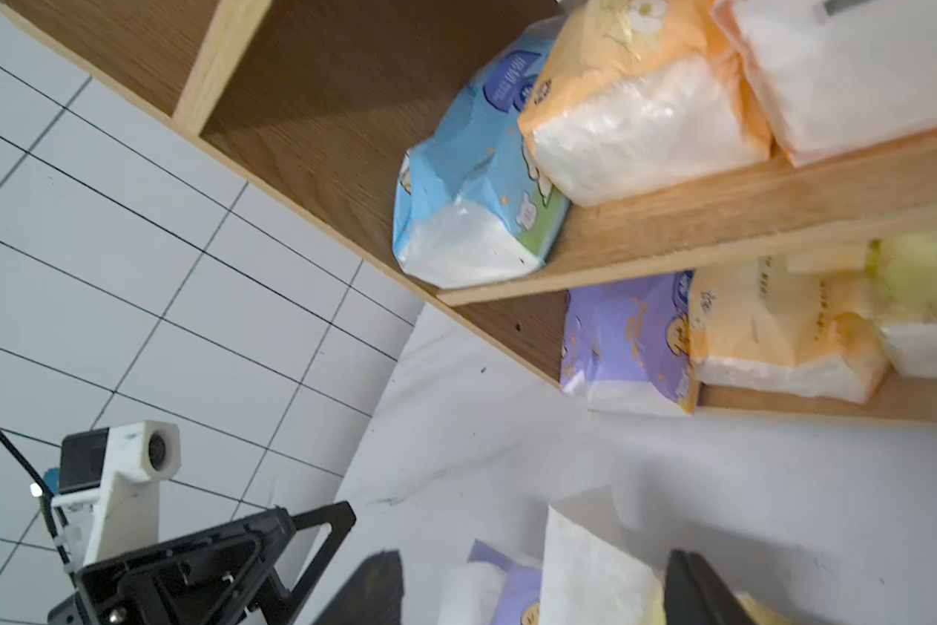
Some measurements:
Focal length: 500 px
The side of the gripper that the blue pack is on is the left.
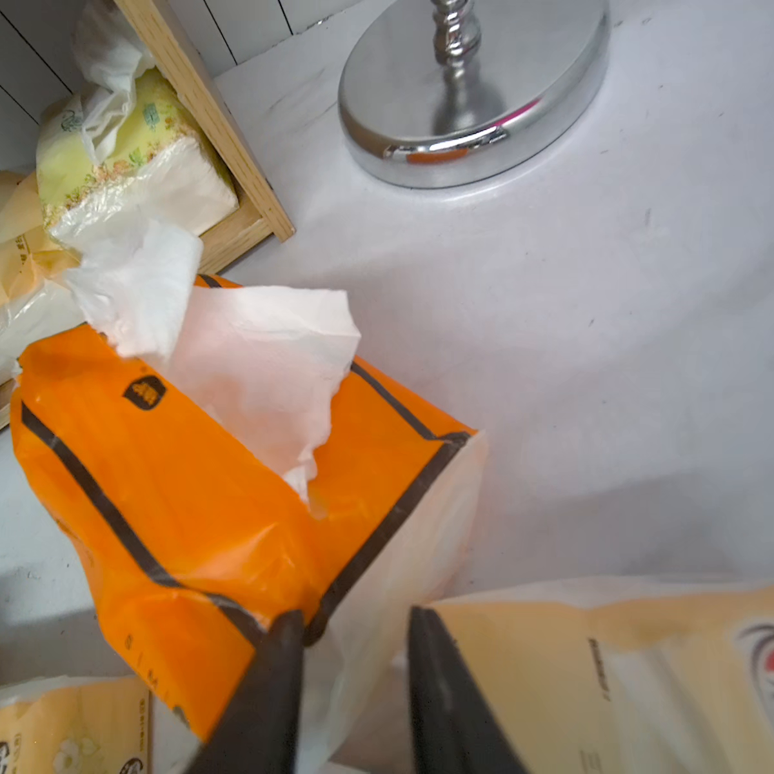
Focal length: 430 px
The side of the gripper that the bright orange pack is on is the left.
